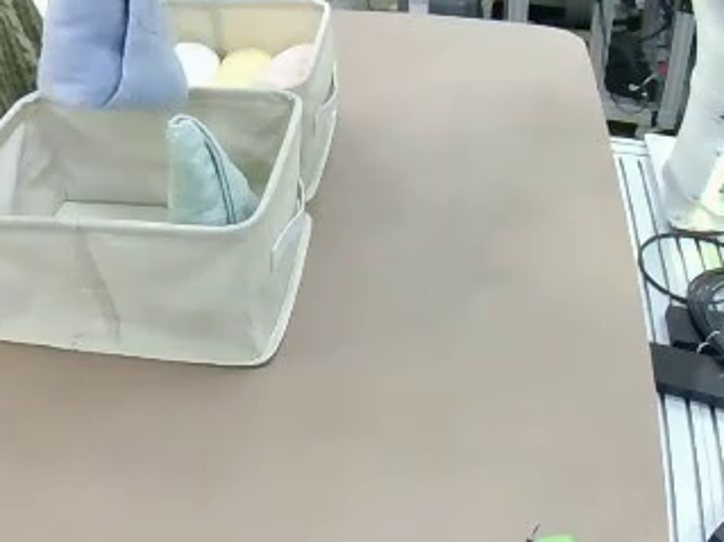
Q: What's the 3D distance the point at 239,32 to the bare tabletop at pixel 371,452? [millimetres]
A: 558 millimetres.
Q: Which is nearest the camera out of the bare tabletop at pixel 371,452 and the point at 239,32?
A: The bare tabletop at pixel 371,452.
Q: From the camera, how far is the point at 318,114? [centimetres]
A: 83.8 centimetres.
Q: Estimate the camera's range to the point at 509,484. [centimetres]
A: 58.6 centimetres.
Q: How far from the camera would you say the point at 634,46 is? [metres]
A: 2.782 metres.
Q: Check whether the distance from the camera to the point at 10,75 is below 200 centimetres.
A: Yes.
